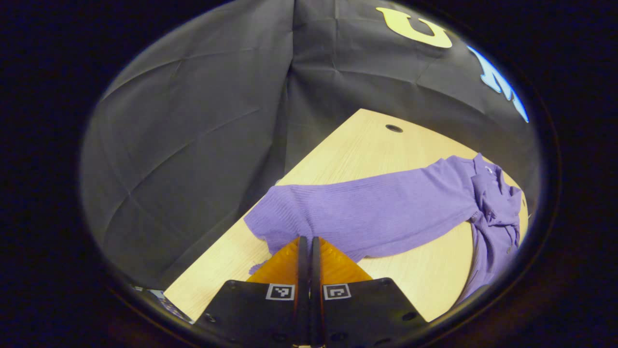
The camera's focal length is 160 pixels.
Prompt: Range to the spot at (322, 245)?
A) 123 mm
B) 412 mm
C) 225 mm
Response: A

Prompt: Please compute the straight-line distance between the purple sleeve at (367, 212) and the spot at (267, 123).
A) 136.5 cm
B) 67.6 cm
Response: B

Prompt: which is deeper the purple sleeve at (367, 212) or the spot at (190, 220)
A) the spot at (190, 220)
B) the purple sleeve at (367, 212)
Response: A

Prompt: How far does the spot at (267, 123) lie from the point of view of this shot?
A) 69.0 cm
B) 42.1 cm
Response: A

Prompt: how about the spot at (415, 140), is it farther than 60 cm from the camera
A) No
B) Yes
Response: A

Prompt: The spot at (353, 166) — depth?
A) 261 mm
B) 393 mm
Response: A

